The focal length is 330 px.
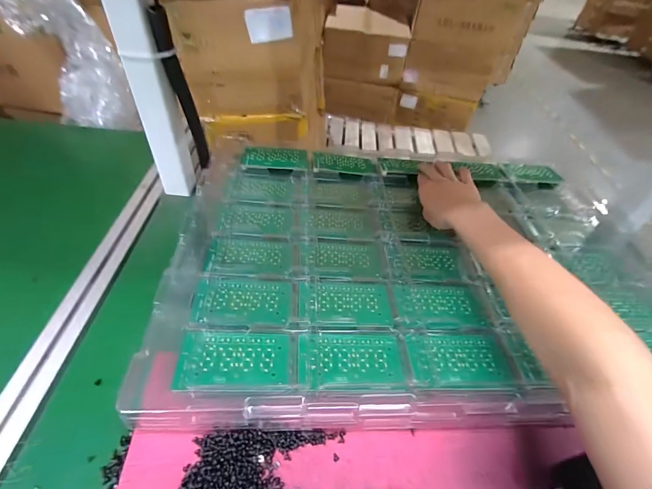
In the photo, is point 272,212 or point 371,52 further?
point 371,52

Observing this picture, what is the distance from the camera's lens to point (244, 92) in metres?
0.902

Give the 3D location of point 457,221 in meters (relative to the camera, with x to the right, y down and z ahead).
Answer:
(0.158, -0.028, 0.397)

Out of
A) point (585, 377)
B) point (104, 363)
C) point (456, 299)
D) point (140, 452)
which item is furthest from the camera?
point (456, 299)

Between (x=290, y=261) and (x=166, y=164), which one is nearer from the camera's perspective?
(x=290, y=261)

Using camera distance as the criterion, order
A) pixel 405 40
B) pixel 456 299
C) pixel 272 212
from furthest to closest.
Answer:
pixel 405 40 > pixel 272 212 > pixel 456 299

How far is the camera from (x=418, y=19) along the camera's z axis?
189.6 cm

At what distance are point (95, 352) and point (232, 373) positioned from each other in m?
0.159

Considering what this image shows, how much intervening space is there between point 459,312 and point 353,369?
0.152 meters

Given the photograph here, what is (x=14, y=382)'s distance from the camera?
0.330 m

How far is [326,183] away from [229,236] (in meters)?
0.183

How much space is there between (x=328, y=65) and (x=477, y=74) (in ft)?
2.982

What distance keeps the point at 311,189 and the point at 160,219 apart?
0.756ft

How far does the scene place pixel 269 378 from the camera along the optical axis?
0.322 meters

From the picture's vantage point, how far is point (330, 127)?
1988 millimetres

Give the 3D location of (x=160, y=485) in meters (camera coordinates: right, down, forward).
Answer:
(-0.138, 0.202, 0.278)

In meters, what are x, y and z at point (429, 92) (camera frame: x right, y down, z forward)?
(0.676, -0.991, 2.163)

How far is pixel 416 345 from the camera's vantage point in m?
0.358

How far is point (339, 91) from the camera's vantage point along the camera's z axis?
2164 mm

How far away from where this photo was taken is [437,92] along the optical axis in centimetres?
215.9

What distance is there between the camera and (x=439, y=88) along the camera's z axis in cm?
213.5

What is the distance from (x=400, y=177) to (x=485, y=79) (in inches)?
74.76

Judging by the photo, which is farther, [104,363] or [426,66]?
[426,66]
